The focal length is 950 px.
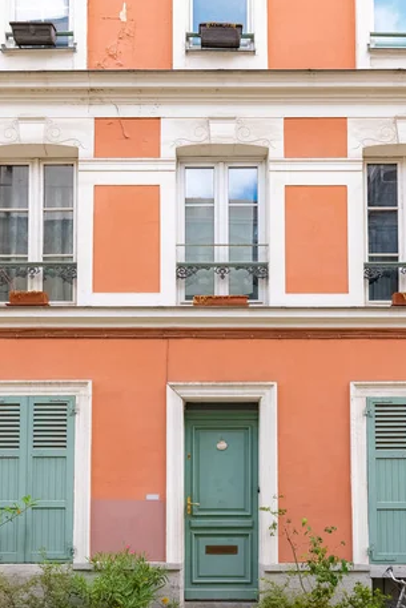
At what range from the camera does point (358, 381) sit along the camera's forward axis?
10122mm

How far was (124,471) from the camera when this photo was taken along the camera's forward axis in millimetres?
10054

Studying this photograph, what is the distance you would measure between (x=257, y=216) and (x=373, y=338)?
1.90 m

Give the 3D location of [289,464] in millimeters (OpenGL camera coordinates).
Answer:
(921, -1714, -10050)

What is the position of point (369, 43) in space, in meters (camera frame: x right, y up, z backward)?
(1.86, 2.92, -10.56)

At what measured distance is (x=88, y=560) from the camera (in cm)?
990

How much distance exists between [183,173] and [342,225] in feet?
6.26

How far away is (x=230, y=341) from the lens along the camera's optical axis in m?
10.2

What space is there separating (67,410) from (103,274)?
4.97 feet

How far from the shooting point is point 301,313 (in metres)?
10.1

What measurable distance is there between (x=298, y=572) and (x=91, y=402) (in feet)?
9.23

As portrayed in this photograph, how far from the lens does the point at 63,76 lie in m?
10.4

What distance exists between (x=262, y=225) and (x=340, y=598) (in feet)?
13.4

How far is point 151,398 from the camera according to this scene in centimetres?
1015

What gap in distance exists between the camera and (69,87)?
10.5 m

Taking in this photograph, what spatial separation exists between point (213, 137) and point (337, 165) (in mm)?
1401

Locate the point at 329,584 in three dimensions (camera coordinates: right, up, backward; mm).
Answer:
(1294, -2874, -9649)

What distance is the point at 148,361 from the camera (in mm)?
10193
